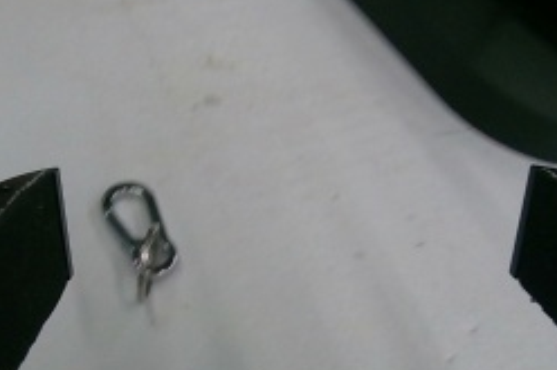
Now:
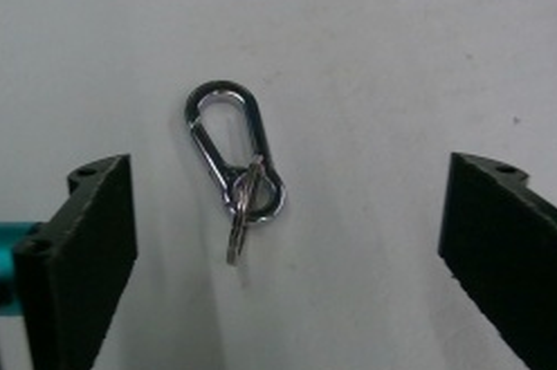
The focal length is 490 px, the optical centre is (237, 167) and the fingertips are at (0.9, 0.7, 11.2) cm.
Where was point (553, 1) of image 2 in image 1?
[352, 120]
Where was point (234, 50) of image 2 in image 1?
[134, 162]
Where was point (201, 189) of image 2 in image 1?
[114, 260]
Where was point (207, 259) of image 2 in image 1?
[120, 309]
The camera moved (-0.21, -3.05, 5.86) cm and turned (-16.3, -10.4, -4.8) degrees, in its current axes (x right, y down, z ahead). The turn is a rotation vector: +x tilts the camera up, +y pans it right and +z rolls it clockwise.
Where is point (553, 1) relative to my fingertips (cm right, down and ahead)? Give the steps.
Match in image 1: (352, 120)
Lens distortion: small
Without the rotation = (352, 120) rotated by (16.3, 10.4, 4.8) degrees = (474, -22)
Disparity in x = 474 − 553 = -79 px
Pixels from centre = 474 − 237 = 237 px
Depth = (focal length × move right − pixels from centre × move ahead) / disparity = (490 × (-0.21) − 237 × 5.86) / (-79) = (-102.9 − 1388.82) / (-79) = -1491.72 / (-79) = 18.9 cm
Right of the camera = (x − centre x) × depth / focal length = (553 − 237) × 18.9 / 490 = 12.2 cm
Down from the camera = (y − centre y) × depth / focal length = (1 − 167) × 18.9 / 490 = -6.4 cm
Offset = (right, down, depth) − fingertips = (12.2, -6.4, 18.9) − (0.9, 0.7, 11.2) = (11.3, -7.1, 7.7) cm
If I closed now, would that point be between the fingertips? no
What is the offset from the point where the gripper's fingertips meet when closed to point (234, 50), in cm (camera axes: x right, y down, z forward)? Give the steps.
Match in image 1: (134, 162)
Lens distortion: small
Without the rotation = (134, 162) rotated by (16.3, 10.4, 4.8) degrees = (229, 14)
Disparity in y = 14 − 50 = -36 px
Pixels from centre = 14 − 167 = -153 px
Depth = (focal length × move down − pixels from centre × move ahead) / disparity = (490 × (-3.05) − (-153) × 5.86) / (-36) = (-1494.5 − (-896.58)) / (-36) = -597.92 / (-36) = 16.6 cm
Right of the camera = (x − centre x) × depth / focal length = (234 − 237) × 16.6 / 490 = -0.1 cm
Down from the camera = (y − centre y) × depth / focal length = (50 − 167) × 16.6 / 490 = -4.0 cm
Offset = (right, down, depth) − fingertips = (-0.1, -4.0, 16.6) − (0.9, 0.7, 11.2) = (-1.0, -4.7, 5.4) cm
If I closed now, would that point be between the fingertips? no
